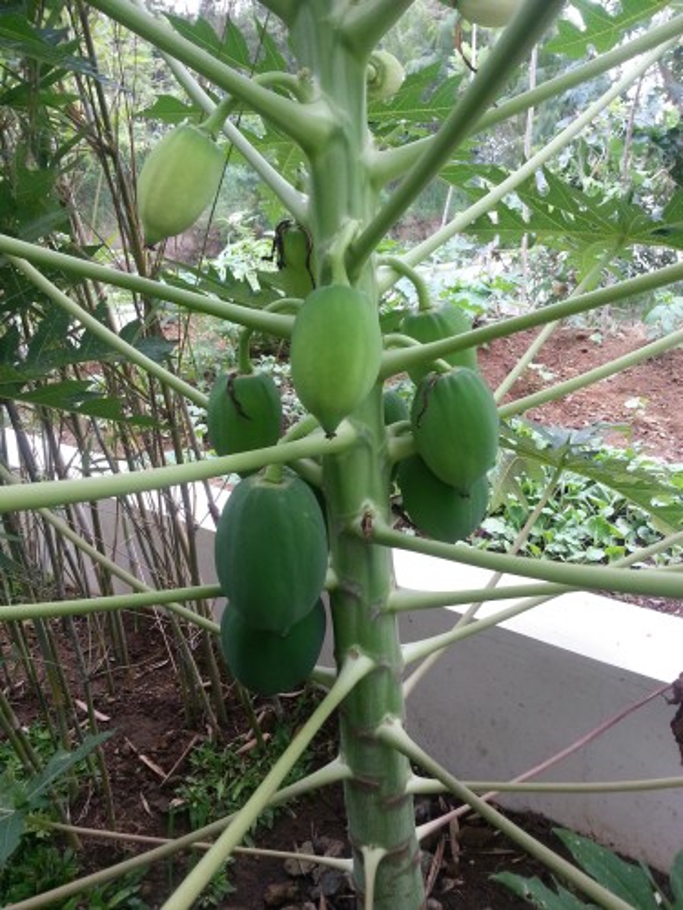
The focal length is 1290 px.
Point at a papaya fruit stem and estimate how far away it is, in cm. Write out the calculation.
Position in the image: (341, 252)
Edge pixels: (334, 283), (348, 221)
Span in the image = √((348 - 334)² + (283 - 221)²) = 64 px
True span ≈ 5.9 cm
Distance = focal length · true span / span in the image = 1290 · 5.9 / 64 = 118.9 cm
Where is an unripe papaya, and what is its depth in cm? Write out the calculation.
Position in the image: (272, 550)
Edge pixels: (263, 472), (272, 630)
Span in the image = √((272 - 263)² + (630 - 472)²) = 158 px
True span ≈ 15.6 cm
Distance = focal length · true span / span in the image = 1290 · 15.6 / 158 = 127.4 cm
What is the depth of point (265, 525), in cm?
125.5
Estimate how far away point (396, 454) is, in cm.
142.1
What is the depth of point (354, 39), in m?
1.297
